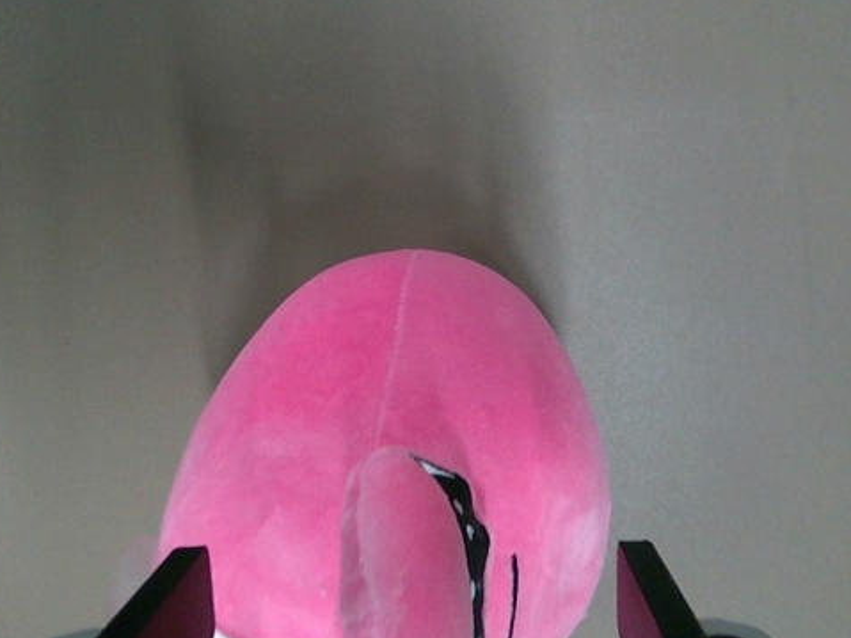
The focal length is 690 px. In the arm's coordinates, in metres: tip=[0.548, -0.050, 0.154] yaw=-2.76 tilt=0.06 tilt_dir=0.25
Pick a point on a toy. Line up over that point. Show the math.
Toy: at (391, 489)
Spot straight below the gripper: (415, 555)
Gap right in the image ≈ -0.006 m
Gap up in the image ≈ 0.014 m
Image right, in the arm's axes = (cos(yaw), sin(yaw)) = (cos(-2.76), sin(-2.76)) = (-0.928, -0.372)
Image up, in the arm's axes = (-sin(yaw), cos(yaw)) = (0.372, -0.928)
Move = gap right × image right + gap up × image up = -0.006 × (-0.928, -0.372) + 0.014 × (0.372, -0.928) = (0.011, -0.011) m
Goal = tip + move = (0.548, -0.050) + (0.011, -0.011) = (0.559, -0.061) m
Distance to move = √(0.011² + (-0.011)²) = 0.016 m
Already lined up (within 0.02 m)? 0.016 < 0.02, so yes
